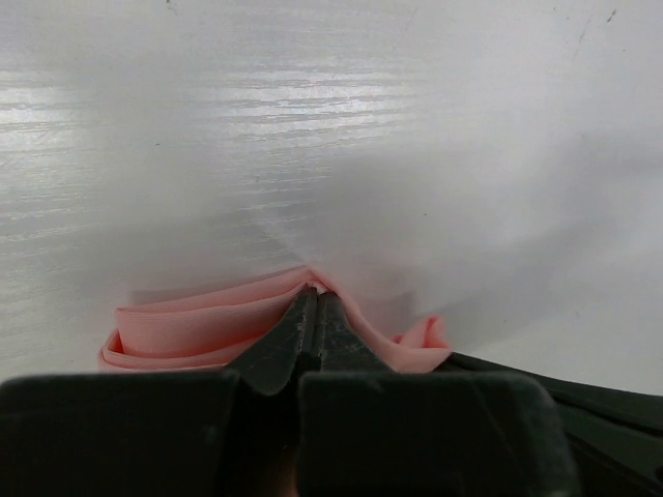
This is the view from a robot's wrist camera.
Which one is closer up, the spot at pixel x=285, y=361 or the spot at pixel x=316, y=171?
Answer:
The spot at pixel x=285, y=361.
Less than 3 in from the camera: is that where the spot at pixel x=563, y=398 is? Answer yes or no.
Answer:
No.
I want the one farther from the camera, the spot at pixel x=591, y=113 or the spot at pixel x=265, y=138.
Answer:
The spot at pixel x=591, y=113.
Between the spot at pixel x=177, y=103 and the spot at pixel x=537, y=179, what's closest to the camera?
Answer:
The spot at pixel x=177, y=103.
